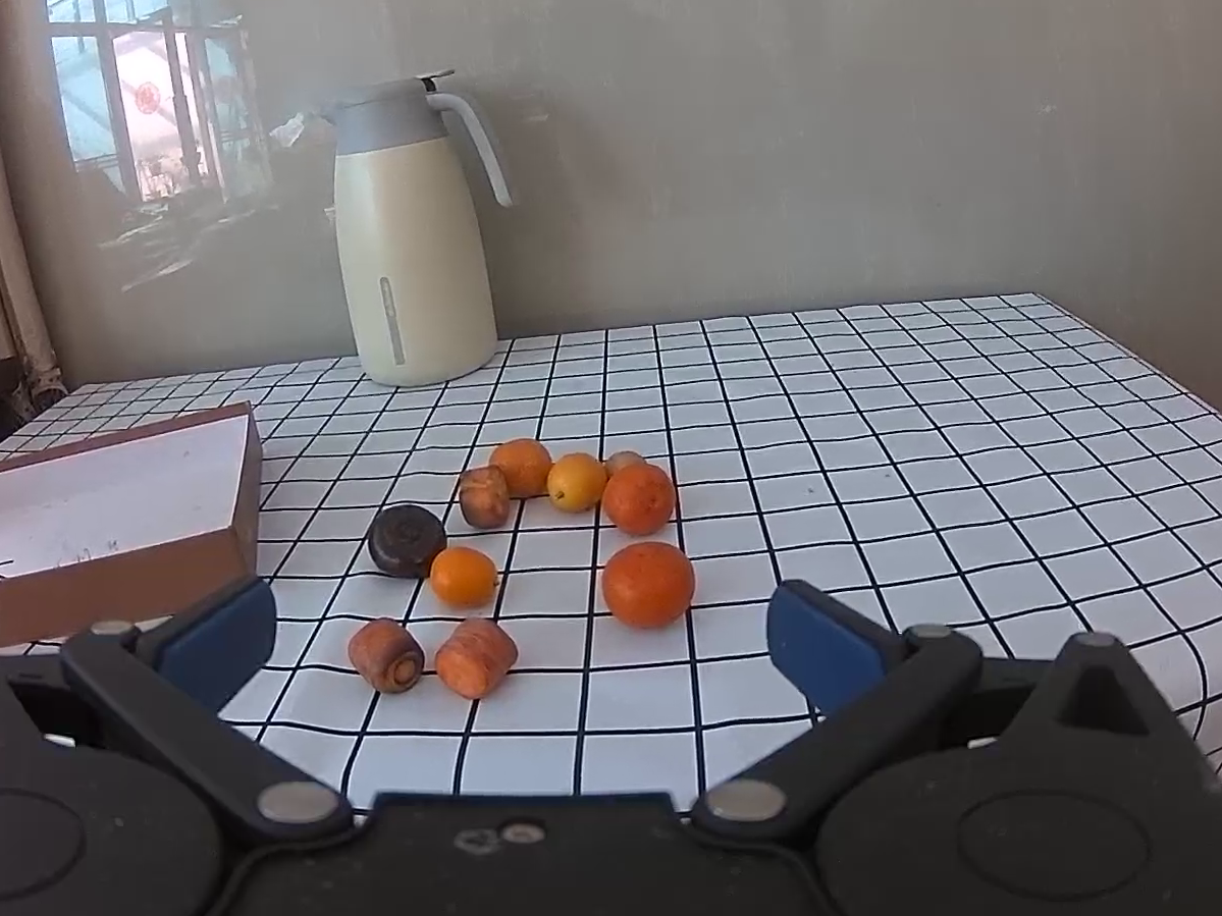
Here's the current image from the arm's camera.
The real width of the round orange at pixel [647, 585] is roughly 4 cm.
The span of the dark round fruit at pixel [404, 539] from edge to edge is 4 cm.
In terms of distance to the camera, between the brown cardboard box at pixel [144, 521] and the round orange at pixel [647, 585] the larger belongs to the brown cardboard box.
